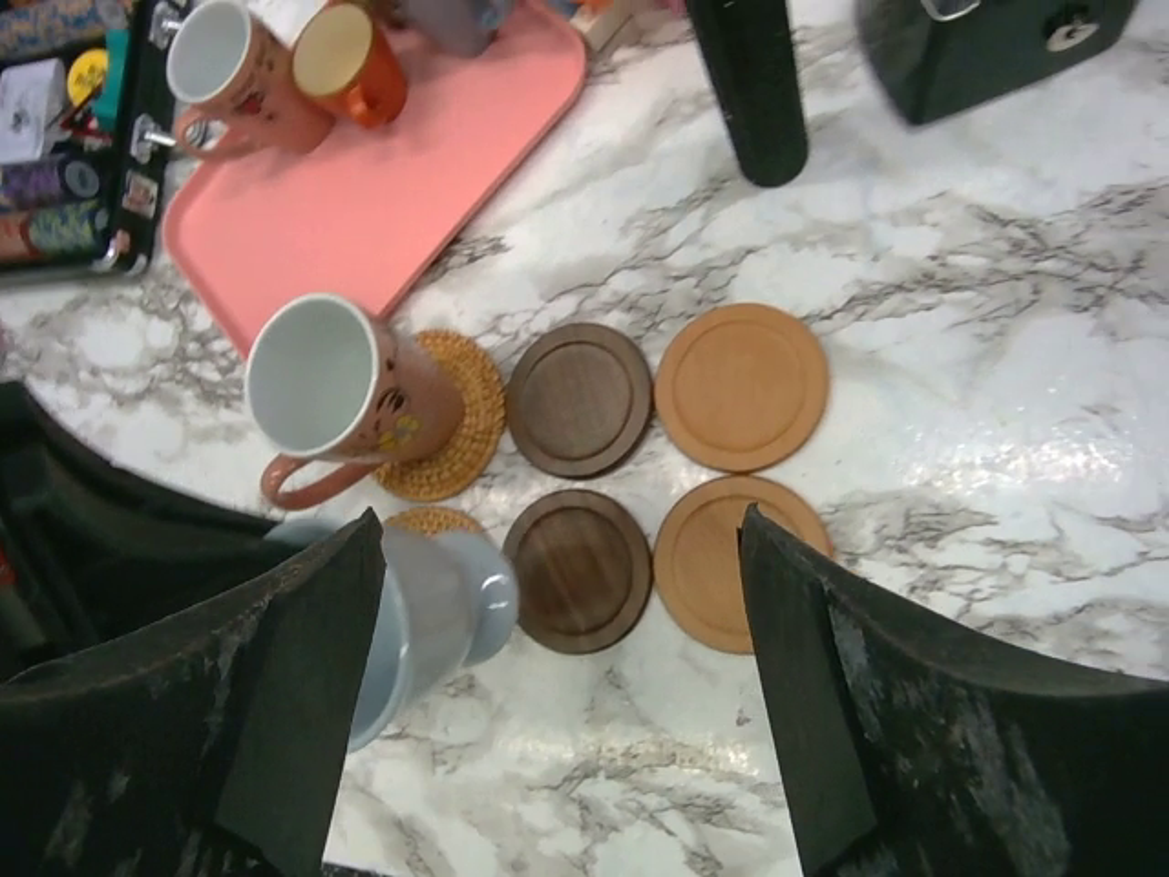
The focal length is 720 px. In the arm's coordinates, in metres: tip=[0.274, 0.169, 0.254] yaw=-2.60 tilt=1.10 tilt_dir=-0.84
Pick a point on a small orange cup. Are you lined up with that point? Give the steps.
Small orange cup: pixel (347, 68)
Spot straight below the gripper: (749, 564)
Gap right in the picture ≈ -0.216 m
Gap up in the picture ≈ 0.306 m
Picture right, in the arm's axes = (cos(yaw), sin(yaw)) = (cos(-2.60), sin(-2.60)) = (-0.857, -0.516)
Picture up, in the arm's axes = (-sin(yaw), cos(yaw)) = (0.516, -0.857)
Move = gap right × picture right + gap up × picture up = -0.216 × (-0.857, -0.516) + 0.306 × (0.516, -0.857) = (0.343, -0.151) m
Goal = tip + move = (0.274, 0.169) + (0.343, -0.151) = (0.617, 0.018) m
Distance to move = √(0.343² + (-0.151)²) = 0.375 m
Lined up (within 0.02 m)? 0.375 ≥ 0.02, so no
